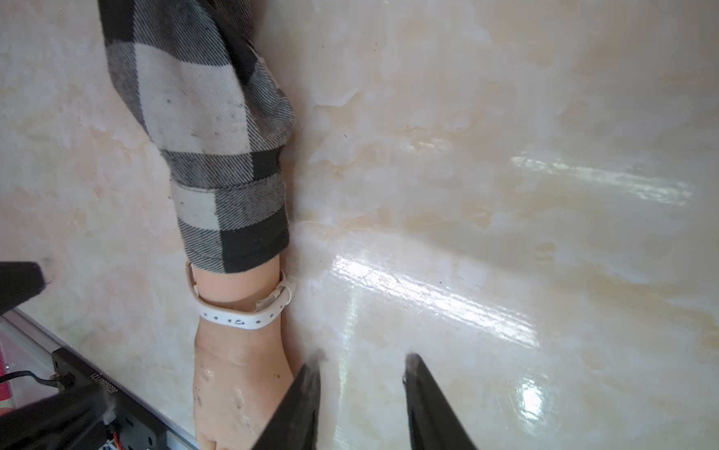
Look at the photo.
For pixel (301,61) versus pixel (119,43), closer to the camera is pixel (119,43).
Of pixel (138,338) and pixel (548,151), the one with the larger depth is pixel (138,338).
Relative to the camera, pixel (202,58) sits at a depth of 4.0 in.
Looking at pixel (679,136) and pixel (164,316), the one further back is pixel (164,316).
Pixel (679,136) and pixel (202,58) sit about 6.9 in from each other.
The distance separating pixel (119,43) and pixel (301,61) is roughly 2.9 in.
